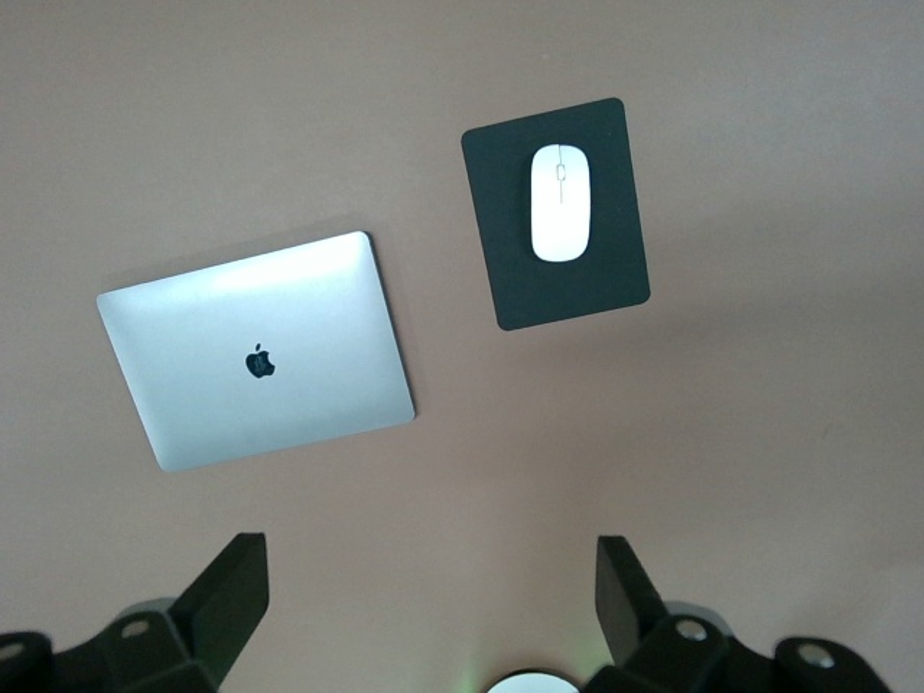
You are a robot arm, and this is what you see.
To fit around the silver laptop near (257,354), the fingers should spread 21.1 cm.
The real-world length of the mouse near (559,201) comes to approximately 11.3 cm.
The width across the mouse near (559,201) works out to 5.7 cm.
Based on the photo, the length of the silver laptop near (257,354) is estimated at 30.3 cm.
